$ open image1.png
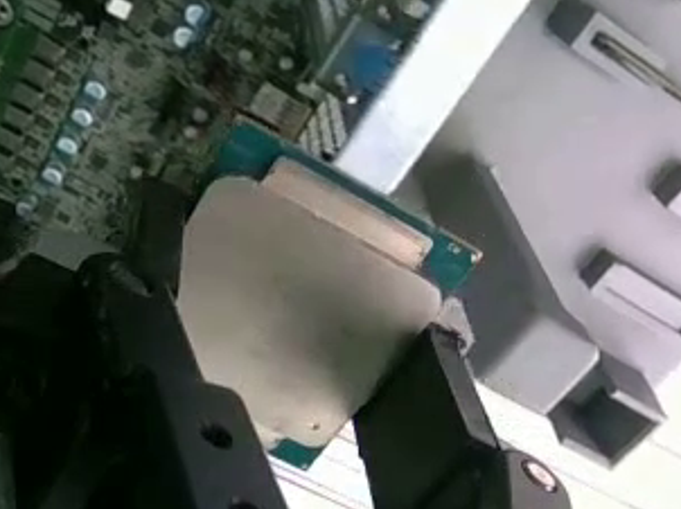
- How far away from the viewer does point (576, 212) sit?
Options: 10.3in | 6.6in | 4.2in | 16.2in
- 16.2in
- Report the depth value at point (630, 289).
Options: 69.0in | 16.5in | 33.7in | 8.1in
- 16.5in
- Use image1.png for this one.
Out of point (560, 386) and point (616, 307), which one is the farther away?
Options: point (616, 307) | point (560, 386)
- point (616, 307)
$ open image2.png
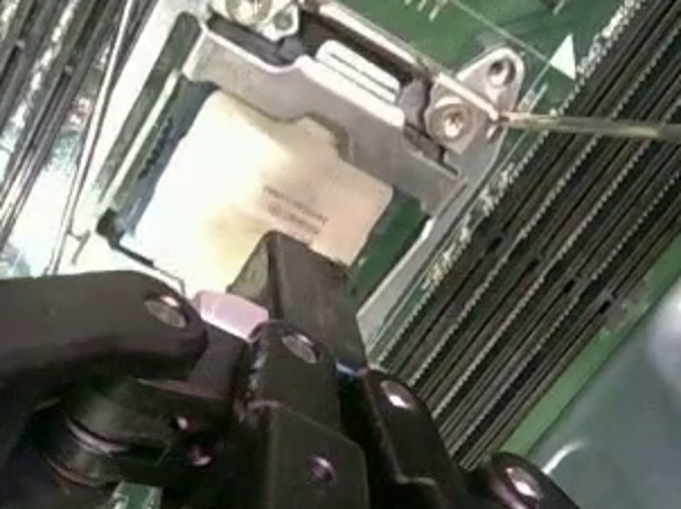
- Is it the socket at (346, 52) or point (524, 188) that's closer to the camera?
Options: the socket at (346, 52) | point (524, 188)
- the socket at (346, 52)
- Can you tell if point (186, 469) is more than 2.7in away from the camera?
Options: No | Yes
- Yes
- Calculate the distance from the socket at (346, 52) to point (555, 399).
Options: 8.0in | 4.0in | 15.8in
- 4.0in
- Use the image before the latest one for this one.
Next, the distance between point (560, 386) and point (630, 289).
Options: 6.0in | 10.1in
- 6.0in
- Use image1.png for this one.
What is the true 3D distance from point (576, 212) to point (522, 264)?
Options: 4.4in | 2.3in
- 4.4in
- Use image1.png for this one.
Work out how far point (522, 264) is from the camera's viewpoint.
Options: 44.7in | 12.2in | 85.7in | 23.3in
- 12.2in
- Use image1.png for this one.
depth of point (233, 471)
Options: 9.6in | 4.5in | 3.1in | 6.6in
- 3.1in
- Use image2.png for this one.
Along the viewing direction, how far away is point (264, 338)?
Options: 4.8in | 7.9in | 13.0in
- 4.8in
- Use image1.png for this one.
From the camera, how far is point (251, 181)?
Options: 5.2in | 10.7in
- 5.2in
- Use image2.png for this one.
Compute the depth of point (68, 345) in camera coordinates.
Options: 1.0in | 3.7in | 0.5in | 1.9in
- 3.7in
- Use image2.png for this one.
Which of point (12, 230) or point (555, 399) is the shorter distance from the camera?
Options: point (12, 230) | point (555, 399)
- point (12, 230)
